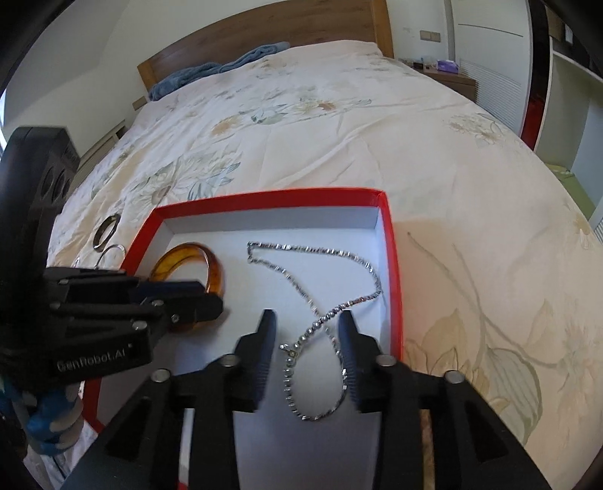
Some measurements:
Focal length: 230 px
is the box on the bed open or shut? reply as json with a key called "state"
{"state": "open"}
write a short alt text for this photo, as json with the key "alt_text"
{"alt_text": "black grippers reaching over jewelry in a red-rimmed box on a floral bedspread"}
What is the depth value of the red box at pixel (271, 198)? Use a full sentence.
Measured from the camera, the red box at pixel (271, 198) is 16.5 centimeters away.
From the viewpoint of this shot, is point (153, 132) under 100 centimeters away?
yes
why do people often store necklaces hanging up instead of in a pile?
hanging them keeps the chains from getting tangled and knotted.
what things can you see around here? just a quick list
bed, box, necklace, bracelets, black grippers, nightstand
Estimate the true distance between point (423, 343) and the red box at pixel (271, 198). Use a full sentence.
The straight-line distance between point (423, 343) and the red box at pixel (271, 198) is 13.9 centimeters.
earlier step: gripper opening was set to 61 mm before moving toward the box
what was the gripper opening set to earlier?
the gripper opening was set to 61 mm.
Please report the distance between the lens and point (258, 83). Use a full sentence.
As far as I can tell, point (258, 83) is 63.7 centimeters from the camera.
